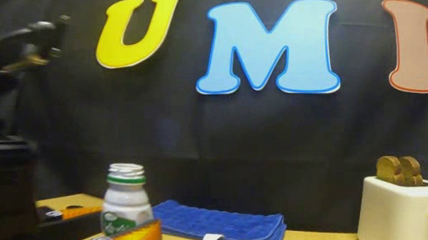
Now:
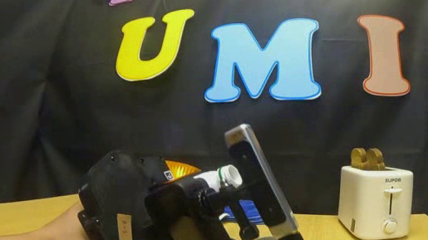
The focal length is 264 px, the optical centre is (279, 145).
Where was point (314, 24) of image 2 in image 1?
[331, 5]
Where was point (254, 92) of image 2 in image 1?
[257, 83]
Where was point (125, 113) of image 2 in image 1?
[104, 106]
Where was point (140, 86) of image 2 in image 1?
[122, 75]
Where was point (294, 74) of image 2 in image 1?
[307, 62]
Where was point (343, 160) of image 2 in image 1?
[365, 169]
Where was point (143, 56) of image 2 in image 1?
[127, 39]
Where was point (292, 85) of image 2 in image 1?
[305, 75]
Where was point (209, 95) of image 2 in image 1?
[202, 86]
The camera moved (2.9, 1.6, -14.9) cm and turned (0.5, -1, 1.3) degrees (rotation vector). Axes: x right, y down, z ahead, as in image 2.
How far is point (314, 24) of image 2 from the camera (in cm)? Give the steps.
Match in image 1: (331, 5)
Lens distortion: too large to triangulate
Depth by eye ~ 77.3 cm
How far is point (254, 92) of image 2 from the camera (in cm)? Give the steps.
Match in image 1: (257, 83)
Lens distortion: too large to triangulate
Depth by eye ~ 78.1 cm
